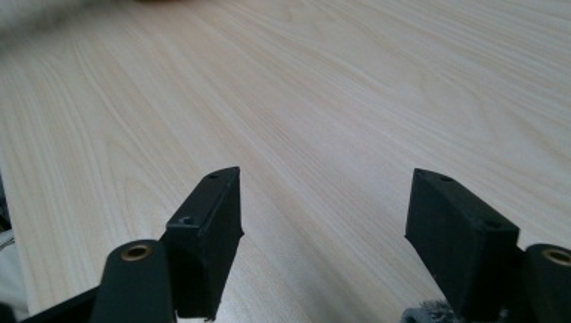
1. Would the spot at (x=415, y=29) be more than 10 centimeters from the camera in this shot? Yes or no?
yes
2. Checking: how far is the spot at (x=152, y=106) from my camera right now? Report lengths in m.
0.233 meters
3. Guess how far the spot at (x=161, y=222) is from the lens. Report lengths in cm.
17.3 centimeters
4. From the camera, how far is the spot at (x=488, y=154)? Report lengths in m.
0.162 meters
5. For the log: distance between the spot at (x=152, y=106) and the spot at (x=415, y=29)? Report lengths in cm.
19.6 centimeters
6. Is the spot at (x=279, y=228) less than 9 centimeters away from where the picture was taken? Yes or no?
no
